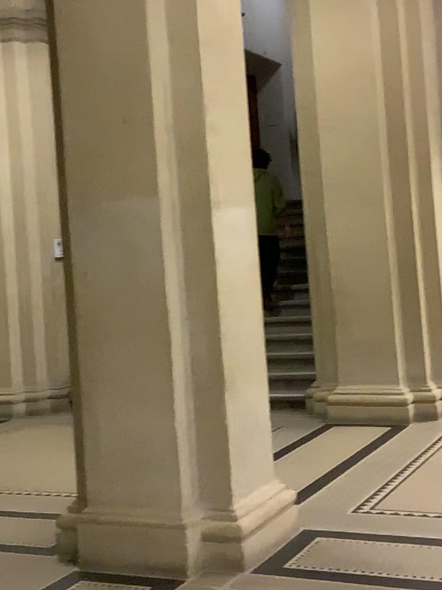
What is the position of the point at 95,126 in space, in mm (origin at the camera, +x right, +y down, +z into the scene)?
(-624, -829, 4608)

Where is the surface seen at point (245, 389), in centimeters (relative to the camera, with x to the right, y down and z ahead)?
(13, 48, 487)

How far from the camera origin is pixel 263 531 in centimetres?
495

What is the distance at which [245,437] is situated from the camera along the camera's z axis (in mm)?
4862

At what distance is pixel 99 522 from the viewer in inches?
188

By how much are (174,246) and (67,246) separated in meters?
0.52

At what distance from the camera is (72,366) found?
473cm

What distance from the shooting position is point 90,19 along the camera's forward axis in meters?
4.58

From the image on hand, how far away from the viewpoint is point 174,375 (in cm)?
465

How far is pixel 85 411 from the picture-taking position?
476 cm

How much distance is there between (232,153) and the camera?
4.94 meters

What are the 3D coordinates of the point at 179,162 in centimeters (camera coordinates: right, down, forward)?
(-21, -67, 470)

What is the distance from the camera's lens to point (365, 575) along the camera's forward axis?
4.33 m
